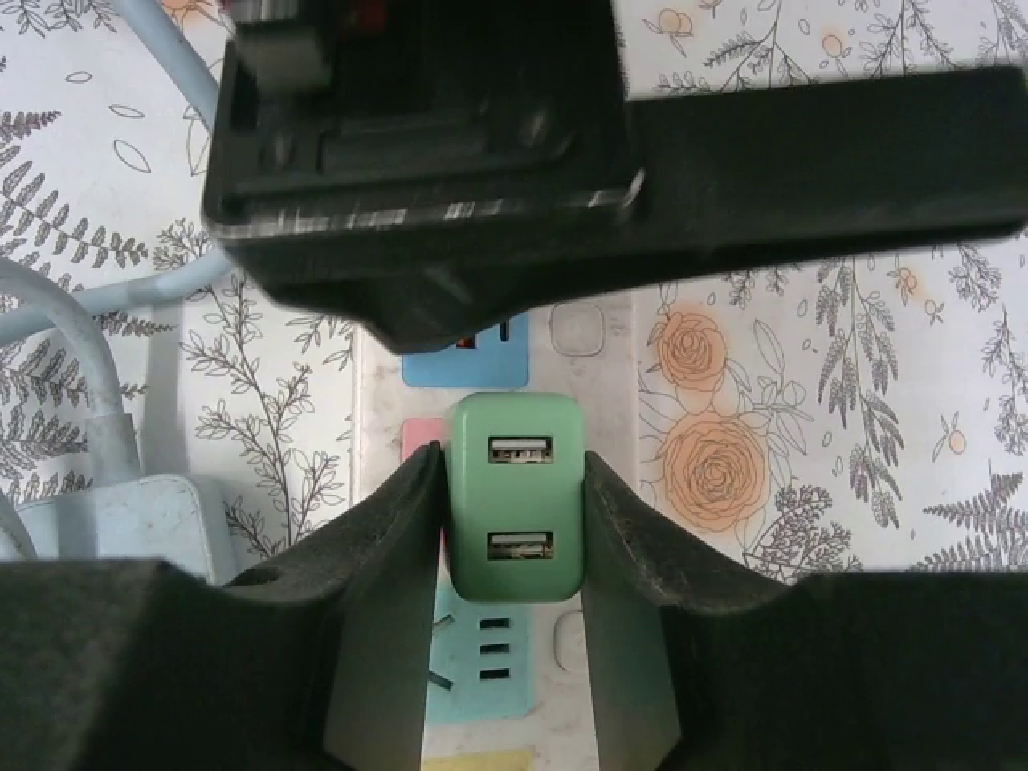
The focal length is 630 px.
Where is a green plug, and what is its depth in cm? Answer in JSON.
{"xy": [516, 445], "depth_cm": 12.4}
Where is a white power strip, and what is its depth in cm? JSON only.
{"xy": [583, 338], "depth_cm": 17.5}
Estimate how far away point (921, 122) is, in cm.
7.5
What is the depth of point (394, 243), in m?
0.075
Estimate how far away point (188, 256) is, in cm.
18.1
